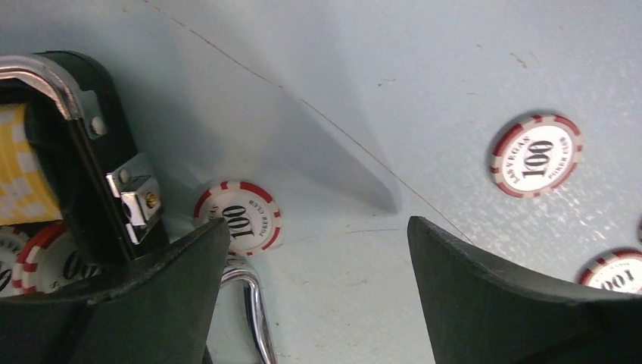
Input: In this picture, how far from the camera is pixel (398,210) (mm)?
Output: About 157 millimeters
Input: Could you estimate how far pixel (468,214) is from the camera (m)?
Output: About 0.160 meters
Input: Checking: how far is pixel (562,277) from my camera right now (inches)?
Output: About 7.2 inches
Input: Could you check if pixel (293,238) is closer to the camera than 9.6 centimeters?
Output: Nope
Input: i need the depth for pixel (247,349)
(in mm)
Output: About 195 millimeters
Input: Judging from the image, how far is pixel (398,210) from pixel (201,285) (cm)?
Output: About 9.3 centimeters
